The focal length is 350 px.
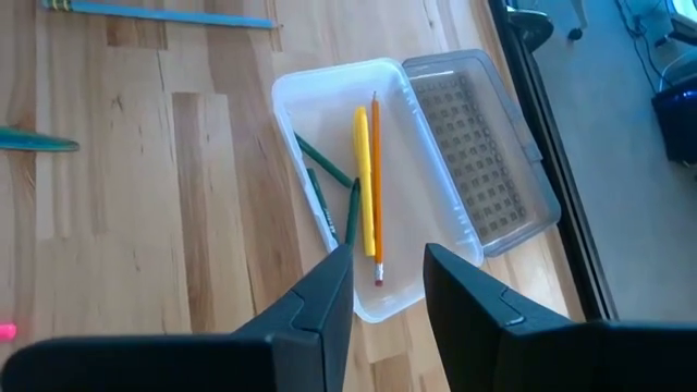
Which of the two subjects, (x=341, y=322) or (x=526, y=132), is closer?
(x=341, y=322)

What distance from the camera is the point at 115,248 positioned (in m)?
0.246

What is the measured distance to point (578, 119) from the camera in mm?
1949

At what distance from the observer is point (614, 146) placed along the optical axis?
201.5 centimetres

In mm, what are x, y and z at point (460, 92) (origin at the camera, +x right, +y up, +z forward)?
(126, 125, 416)

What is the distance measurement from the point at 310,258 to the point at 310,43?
0.711 ft

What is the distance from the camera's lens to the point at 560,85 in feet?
6.443

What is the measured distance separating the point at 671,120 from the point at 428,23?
2655mm

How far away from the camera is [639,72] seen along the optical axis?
2.349 metres

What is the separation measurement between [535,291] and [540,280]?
0.016 metres

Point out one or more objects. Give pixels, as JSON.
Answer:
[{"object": "clear supply box", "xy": [370, 186]}]

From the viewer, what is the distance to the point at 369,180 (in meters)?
0.325

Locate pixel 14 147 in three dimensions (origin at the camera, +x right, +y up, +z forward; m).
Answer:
(-0.230, 0.034, 0.236)

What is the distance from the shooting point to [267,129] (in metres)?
0.315

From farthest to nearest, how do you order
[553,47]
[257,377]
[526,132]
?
[553,47] → [526,132] → [257,377]

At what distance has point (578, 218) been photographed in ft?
1.393

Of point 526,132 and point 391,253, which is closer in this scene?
point 391,253

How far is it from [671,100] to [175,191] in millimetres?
2993
